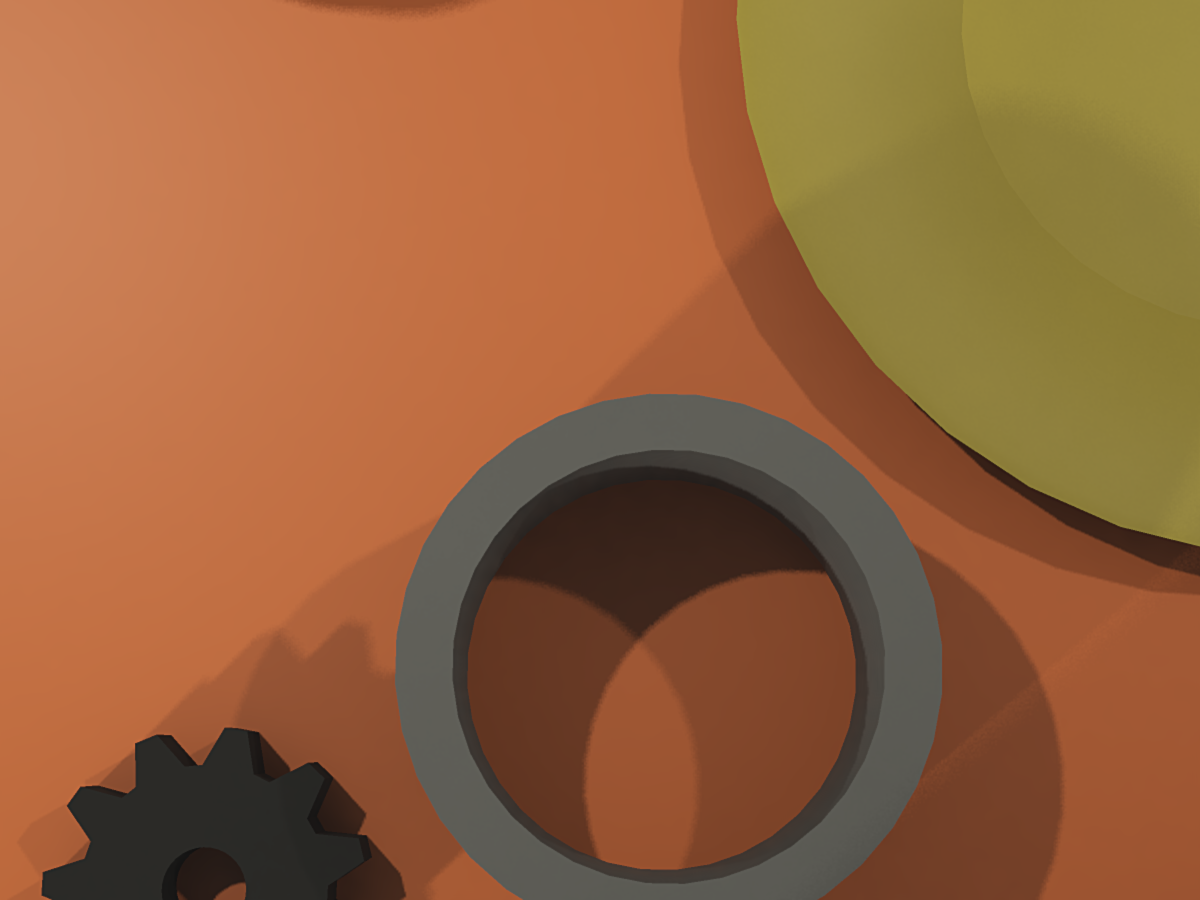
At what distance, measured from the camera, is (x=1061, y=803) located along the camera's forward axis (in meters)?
0.46

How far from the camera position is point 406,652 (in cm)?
41.8

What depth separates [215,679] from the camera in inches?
18.31

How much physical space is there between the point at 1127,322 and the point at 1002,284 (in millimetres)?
26

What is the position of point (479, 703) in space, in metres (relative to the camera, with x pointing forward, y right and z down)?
(0.465, -0.023, 0.049)

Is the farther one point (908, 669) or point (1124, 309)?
point (1124, 309)

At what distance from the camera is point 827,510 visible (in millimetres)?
421

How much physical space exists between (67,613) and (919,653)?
16.8cm

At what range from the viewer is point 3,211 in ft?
1.56

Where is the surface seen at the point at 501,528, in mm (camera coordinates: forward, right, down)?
(421, -17, 14)

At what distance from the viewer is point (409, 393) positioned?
1.549 feet

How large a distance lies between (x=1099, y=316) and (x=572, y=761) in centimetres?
13.5

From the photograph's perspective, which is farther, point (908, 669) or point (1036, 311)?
point (1036, 311)

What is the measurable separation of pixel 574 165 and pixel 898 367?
0.08 m

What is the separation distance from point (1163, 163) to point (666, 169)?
9.9 centimetres

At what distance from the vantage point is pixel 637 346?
0.47 metres

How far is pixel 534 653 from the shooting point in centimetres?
46.6

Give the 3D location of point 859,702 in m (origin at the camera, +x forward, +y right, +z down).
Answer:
(0.454, 0.049, 0.048)

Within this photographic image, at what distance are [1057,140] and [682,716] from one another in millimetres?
137

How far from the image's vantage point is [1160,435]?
459mm
